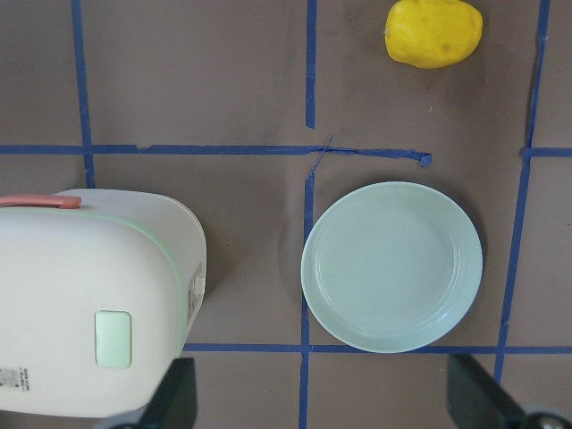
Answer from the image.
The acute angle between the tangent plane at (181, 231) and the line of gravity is 3°.
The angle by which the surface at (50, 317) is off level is 1°.
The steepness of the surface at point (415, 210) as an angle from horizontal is 18°.
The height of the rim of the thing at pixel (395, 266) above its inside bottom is 1.5 cm.
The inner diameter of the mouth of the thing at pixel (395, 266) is 18.5 cm.
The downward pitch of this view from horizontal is 77°.
